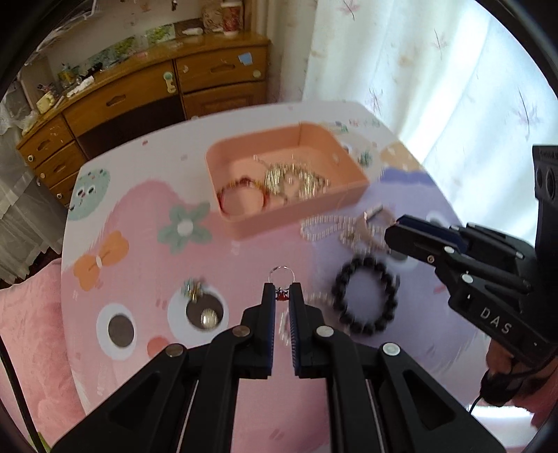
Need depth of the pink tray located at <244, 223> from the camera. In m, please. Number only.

0.215

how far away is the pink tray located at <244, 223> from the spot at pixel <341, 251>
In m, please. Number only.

0.118

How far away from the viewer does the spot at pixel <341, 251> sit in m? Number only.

0.247

